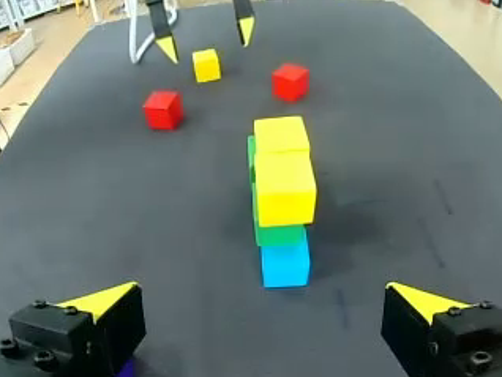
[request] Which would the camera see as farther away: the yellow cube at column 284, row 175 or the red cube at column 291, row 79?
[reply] the red cube
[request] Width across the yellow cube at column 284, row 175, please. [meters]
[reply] 0.030 m
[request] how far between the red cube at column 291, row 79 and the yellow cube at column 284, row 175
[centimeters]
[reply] 20.6 cm
